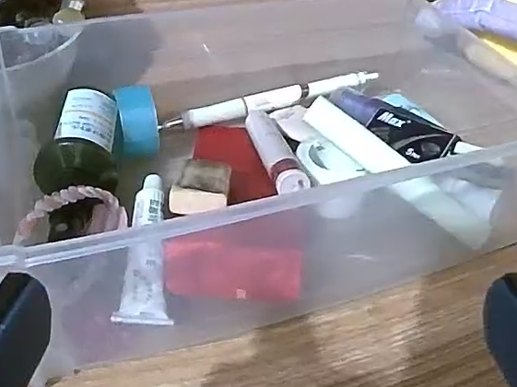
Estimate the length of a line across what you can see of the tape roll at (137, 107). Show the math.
Physical size ≈ 3.7 cm
Edge pixels: (133, 86), (142, 156)
Size in the image = √((142 − 133)² + (156 − 86)²) = 71 px
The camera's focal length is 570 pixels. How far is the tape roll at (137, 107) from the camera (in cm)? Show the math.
Distance = focal length × physical size ÷ size in the image = 570 × 3.7 ÷ 71 = 29.7 cm
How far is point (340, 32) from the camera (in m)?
0.35
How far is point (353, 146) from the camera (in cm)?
26.6
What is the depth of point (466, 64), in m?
0.31
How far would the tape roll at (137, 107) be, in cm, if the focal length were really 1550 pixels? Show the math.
Distance = focal length × physical size ÷ size in the image = 1550 × 3.7 ÷ 71 = 80.8 cm
